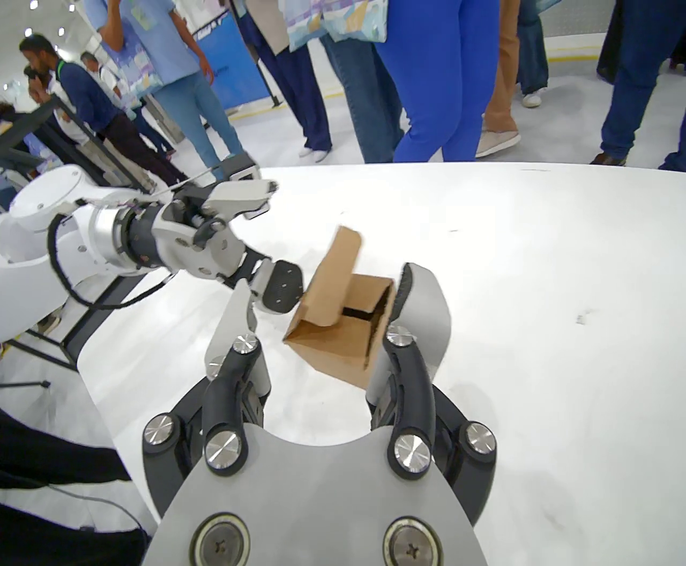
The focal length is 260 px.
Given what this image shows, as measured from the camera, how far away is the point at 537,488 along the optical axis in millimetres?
164

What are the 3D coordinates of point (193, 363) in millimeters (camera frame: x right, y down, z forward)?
(-192, 125, 356)

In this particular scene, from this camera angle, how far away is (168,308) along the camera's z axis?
0.453 meters

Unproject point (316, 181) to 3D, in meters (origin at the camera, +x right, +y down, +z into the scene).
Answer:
(-0.032, -0.187, 0.524)

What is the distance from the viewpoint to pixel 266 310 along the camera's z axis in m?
0.255

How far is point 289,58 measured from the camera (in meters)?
1.480

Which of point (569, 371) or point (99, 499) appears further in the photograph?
point (99, 499)

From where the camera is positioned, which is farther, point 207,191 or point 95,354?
point 95,354

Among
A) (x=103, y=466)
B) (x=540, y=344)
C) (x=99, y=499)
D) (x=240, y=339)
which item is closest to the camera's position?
(x=240, y=339)

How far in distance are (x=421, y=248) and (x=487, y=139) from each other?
137.2 cm

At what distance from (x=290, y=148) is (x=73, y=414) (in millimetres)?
2392

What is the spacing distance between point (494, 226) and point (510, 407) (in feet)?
0.672

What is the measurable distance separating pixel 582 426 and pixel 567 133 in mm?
1704

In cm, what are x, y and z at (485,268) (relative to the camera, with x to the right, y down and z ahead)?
(17.1, -0.5, 27.9)

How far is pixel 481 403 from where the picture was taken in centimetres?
20.9

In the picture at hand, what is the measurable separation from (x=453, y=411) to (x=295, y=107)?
2.120 m

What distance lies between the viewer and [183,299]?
452 millimetres

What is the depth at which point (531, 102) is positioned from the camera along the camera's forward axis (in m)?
1.440

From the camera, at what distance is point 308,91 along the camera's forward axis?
1.622 m

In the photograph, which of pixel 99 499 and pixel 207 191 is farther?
pixel 99 499

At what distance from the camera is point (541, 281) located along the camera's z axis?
0.248 m

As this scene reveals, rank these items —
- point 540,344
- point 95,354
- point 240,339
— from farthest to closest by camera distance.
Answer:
point 95,354, point 540,344, point 240,339

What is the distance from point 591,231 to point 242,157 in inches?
15.11
